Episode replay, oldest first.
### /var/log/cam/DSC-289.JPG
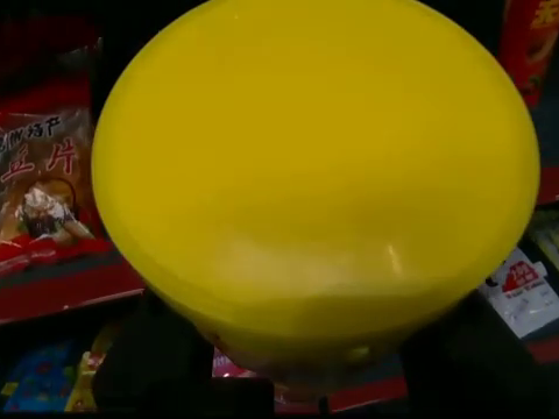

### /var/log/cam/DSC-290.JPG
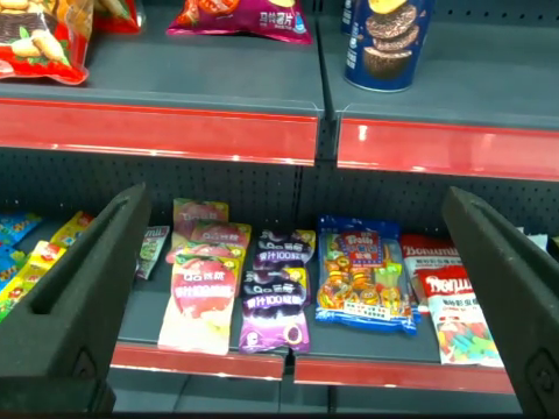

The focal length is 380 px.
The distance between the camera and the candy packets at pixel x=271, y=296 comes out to 64.4 cm.
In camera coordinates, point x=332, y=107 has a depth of 31.9 cm.
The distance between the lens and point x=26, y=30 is 32.1 cm.
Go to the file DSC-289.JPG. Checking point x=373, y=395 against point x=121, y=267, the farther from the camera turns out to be point x=373, y=395.
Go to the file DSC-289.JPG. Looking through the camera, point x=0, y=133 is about 49.8 cm away.
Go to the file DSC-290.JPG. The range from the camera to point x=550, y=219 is 77.9 cm.
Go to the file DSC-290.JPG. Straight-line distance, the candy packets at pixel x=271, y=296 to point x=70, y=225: 44.4 cm.
